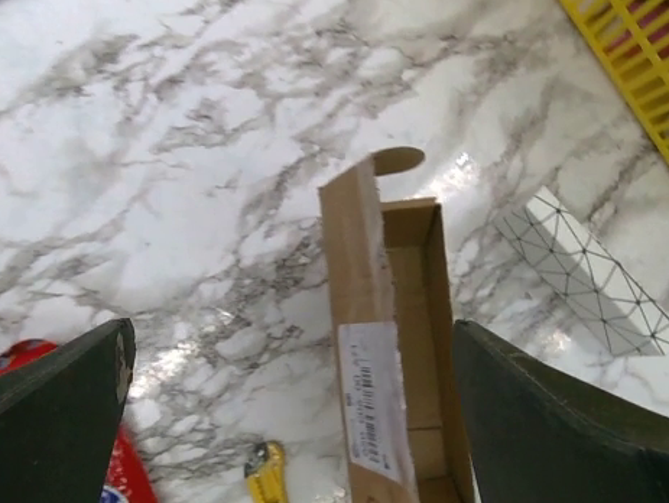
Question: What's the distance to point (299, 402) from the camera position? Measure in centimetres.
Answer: Around 44.9 cm.

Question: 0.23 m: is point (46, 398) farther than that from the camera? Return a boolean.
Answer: false

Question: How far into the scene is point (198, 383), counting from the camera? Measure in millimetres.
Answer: It's 439 mm away.

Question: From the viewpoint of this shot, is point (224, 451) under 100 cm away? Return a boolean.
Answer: true

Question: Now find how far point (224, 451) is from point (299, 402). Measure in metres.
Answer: Best guess: 0.069 m.

